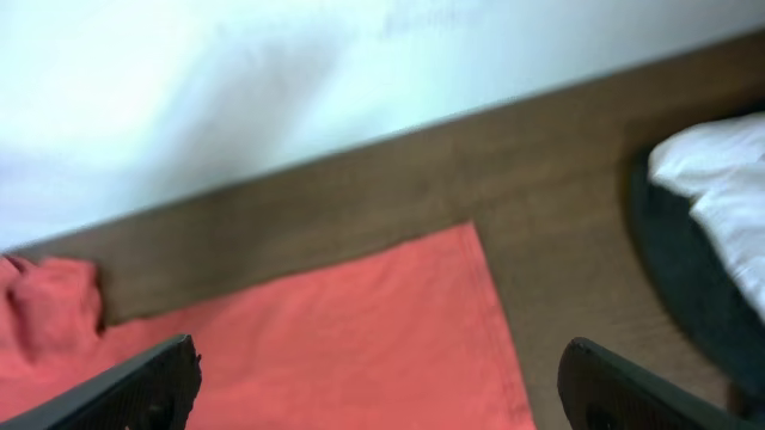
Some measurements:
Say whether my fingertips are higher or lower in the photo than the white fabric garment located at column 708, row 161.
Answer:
lower
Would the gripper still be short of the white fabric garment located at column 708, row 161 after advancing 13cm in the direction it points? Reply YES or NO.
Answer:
YES
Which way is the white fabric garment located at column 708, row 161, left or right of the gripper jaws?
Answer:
right
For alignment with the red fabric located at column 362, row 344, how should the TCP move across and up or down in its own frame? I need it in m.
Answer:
left: 0.016m, down: 0.181m
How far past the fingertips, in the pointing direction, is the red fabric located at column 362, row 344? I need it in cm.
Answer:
approximately 19.7cm
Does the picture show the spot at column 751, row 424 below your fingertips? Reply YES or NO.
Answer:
YES
